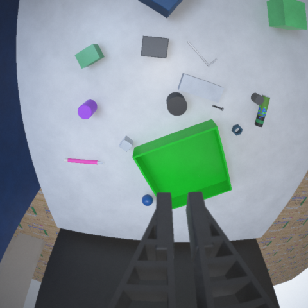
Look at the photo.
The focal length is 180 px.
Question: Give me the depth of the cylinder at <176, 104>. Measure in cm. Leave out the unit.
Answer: 29.4

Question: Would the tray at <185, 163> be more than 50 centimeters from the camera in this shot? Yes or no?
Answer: No

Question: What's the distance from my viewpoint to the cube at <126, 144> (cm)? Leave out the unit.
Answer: 35.2

